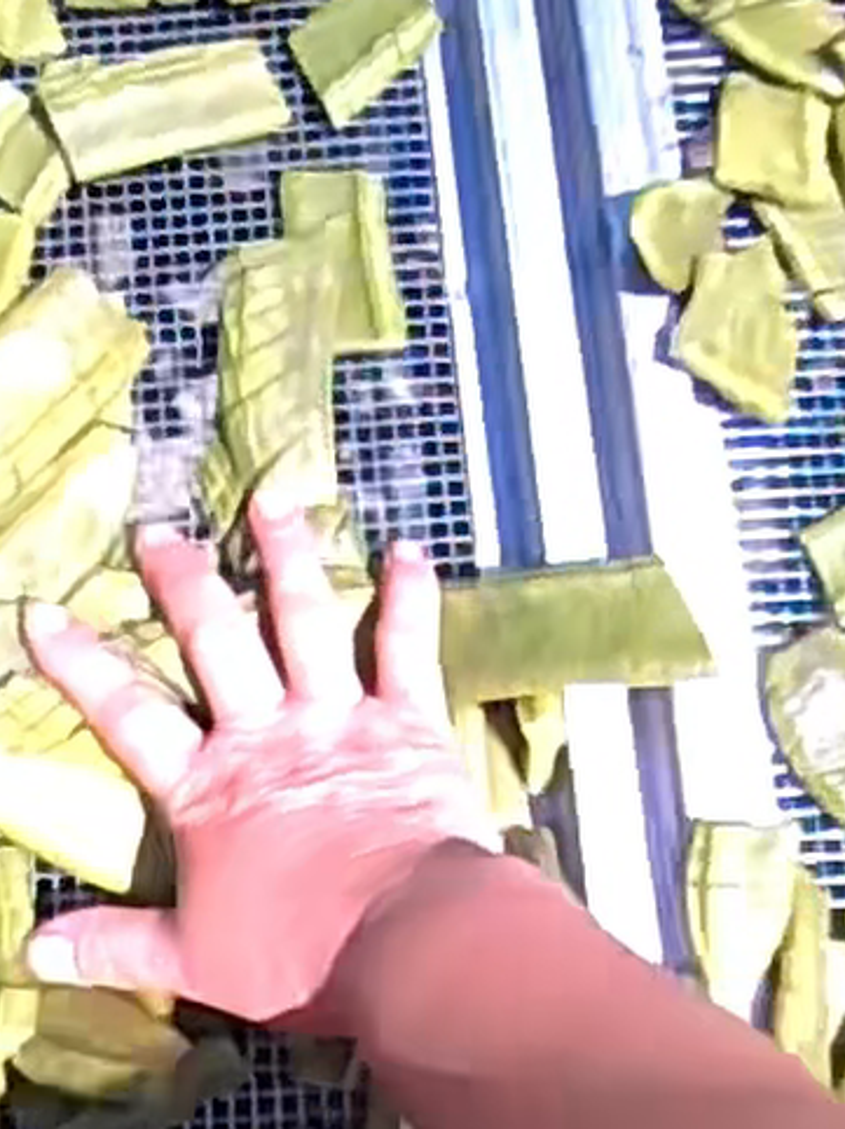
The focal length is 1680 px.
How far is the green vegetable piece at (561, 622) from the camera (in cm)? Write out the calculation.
Edge pixels: (441, 662), (706, 636)
Physical span: about 7.0 cm
Apparent span = sqrt((706 - 441)^2 + (662 - 636)^2) = 266 px
Distance = focal length * physical span / apparent span = 1680 * 7.0 / 266 = 44.2 cm
